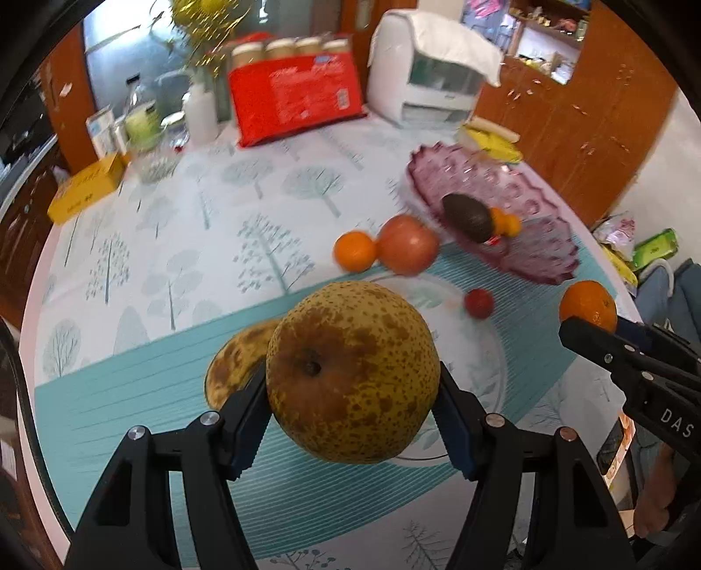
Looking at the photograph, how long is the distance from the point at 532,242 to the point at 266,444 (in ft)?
1.42

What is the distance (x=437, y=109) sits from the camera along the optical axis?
0.49 metres

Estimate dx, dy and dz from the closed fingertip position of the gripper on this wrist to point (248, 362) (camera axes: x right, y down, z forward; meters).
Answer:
(-0.081, 0.018, 0.073)

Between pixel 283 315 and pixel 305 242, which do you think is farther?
pixel 305 242

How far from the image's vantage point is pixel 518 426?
0.717 ft

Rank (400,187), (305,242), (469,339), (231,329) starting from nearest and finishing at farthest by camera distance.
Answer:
(231,329) → (469,339) → (305,242) → (400,187)

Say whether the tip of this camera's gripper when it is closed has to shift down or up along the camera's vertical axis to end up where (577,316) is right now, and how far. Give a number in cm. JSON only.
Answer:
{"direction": "up", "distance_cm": 2.4}

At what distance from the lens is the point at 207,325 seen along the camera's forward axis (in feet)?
0.79

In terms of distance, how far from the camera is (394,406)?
0.252ft

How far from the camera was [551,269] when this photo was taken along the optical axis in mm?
274

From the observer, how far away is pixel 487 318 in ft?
0.93

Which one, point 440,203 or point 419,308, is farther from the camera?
point 440,203

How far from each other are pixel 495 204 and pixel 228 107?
0.60 m

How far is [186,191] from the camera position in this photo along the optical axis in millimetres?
341

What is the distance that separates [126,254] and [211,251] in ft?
0.46

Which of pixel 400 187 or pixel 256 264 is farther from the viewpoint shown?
pixel 400 187

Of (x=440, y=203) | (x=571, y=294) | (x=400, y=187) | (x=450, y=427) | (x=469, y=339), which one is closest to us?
(x=450, y=427)

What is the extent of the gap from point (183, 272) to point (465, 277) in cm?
33.7

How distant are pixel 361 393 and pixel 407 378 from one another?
0.02 metres

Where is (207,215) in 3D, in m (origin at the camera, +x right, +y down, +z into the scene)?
(-0.191, -0.111, 0.317)

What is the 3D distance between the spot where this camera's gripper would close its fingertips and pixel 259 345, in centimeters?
10.8

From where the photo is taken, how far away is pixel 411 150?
1.522ft

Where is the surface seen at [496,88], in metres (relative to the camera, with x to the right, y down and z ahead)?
(1.160, -1.644, 1.395)

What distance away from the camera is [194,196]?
335mm

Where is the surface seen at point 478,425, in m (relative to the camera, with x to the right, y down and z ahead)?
(0.041, 0.041, 0.072)

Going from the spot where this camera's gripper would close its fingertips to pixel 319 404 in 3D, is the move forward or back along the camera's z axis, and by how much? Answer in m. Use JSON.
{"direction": "back", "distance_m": 0.053}

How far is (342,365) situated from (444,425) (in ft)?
0.15
